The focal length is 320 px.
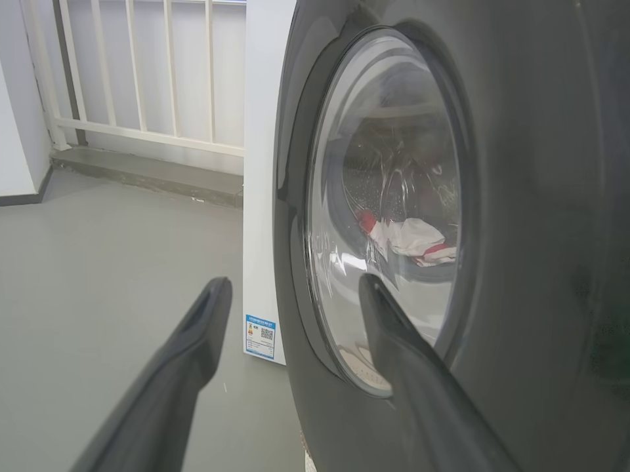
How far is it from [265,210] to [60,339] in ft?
1.786

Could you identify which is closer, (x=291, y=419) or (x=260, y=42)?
(x=260, y=42)

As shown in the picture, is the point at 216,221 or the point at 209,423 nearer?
the point at 209,423

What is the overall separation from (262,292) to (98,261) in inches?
23.34

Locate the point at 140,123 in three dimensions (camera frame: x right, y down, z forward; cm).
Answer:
(-65.9, -42.6, 116.0)

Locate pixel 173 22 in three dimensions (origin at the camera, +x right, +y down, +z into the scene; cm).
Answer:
(-45.3, -68.7, 96.7)

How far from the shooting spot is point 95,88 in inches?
44.59

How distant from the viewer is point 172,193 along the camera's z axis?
1.178 metres

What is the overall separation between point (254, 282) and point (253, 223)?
0.119m

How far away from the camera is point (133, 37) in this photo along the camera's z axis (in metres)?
1.011

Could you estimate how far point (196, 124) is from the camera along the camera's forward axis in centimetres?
112.3

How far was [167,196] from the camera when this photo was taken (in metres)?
1.198

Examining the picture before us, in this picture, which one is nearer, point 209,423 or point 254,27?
point 254,27

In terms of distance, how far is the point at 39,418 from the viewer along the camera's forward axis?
50.2cm

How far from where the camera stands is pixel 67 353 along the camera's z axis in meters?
0.615

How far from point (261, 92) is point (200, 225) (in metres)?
0.739

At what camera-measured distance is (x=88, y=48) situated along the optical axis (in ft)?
3.500
